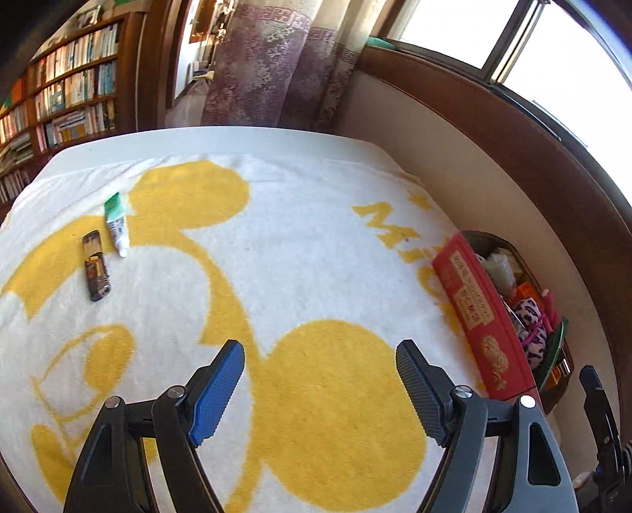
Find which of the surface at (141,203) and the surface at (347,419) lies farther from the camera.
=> the surface at (141,203)
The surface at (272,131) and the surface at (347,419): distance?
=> 49.0 cm
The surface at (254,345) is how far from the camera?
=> 16.8 cm
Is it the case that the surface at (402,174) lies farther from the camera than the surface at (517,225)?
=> yes
